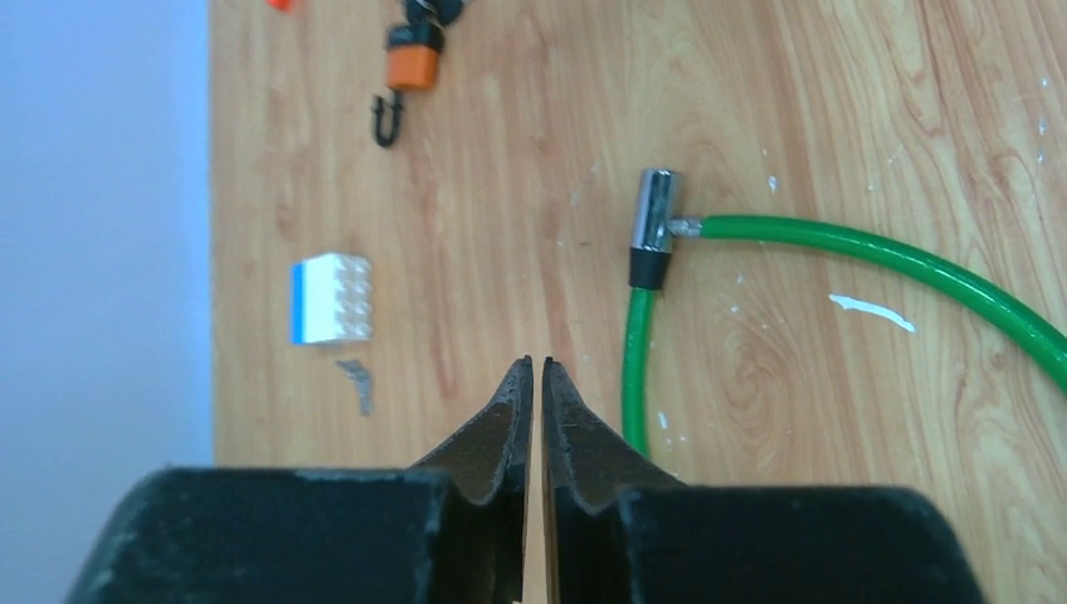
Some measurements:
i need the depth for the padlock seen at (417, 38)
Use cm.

37.8

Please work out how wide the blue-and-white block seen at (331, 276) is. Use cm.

6.2

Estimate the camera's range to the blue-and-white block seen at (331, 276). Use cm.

39.9

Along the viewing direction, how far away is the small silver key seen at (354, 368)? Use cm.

42.1

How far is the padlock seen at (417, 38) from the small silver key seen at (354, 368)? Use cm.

24.6

